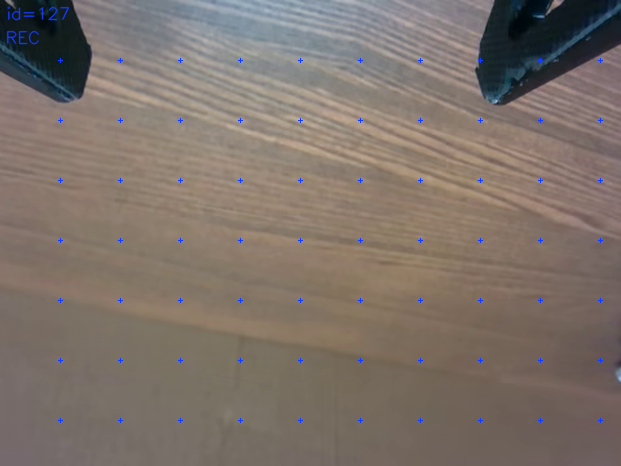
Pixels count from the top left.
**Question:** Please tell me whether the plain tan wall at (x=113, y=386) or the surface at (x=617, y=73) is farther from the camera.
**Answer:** The plain tan wall at (x=113, y=386).

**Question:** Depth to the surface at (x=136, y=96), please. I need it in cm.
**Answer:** 28.6 cm.

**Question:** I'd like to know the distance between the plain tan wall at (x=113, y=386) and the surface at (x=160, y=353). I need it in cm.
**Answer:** 7.0 cm.

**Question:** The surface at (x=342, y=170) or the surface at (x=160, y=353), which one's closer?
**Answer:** The surface at (x=342, y=170).

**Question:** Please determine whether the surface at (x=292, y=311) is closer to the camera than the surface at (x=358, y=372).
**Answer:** Yes.

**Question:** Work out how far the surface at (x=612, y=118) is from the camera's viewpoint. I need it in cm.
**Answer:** 29.1 cm.

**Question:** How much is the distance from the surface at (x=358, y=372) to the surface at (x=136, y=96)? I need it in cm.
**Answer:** 50.8 cm.

